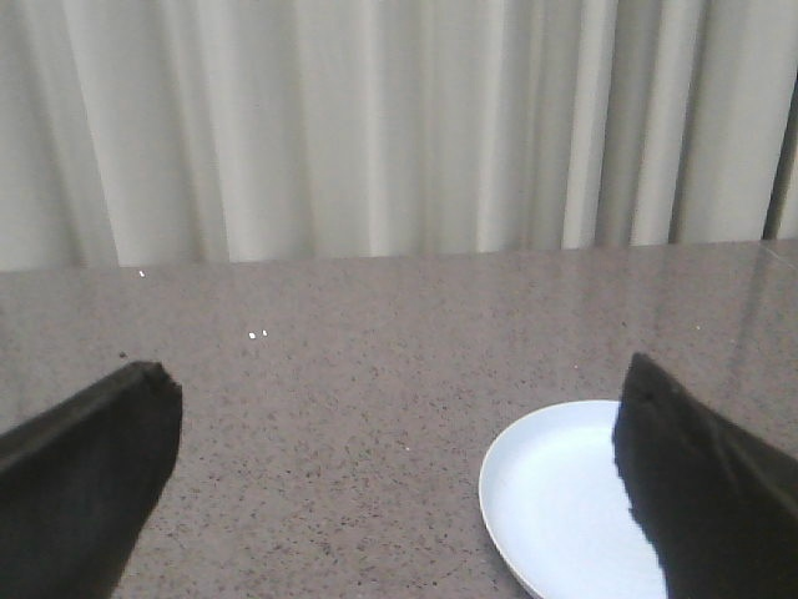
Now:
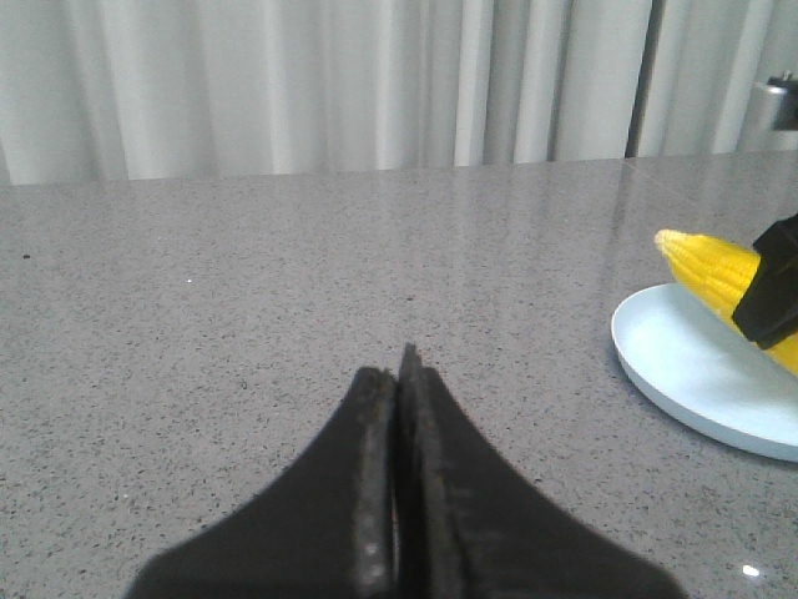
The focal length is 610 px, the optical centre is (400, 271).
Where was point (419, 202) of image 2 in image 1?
[524, 296]
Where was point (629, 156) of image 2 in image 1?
[767, 238]
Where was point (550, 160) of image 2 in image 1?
[673, 242]
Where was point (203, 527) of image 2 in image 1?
out of view
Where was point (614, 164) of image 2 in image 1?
[749, 247]
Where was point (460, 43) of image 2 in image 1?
[572, 120]
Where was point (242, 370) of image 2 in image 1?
[326, 524]
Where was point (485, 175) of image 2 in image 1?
[598, 260]
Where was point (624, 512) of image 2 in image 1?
out of view
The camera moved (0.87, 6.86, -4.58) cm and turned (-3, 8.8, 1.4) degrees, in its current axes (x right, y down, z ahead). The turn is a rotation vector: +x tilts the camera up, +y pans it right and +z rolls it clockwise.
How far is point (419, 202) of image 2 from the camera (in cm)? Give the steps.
Match in image 1: (524, 296)
Lens distortion: small
With the camera's turn undone = (524, 296) rotated by (3, -8.8, -1.4) degrees = (429, 262)
Disparity in y = 262 - 202 = 60 px
Pixels from centre = 262 - 271 = -9 px
Depth = (focal length * move down - pixels from centre * move ahead) / disparity = (610 * 6.86 - (-9) * (-4.58)) / 60 = (4184.6 - 41.22) / 60 = 4143.38 / 60 = 69.1 cm
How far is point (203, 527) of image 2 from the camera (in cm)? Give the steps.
Match in image 1: out of view, so can't triangulate
Depth ≈ 30.0 cm
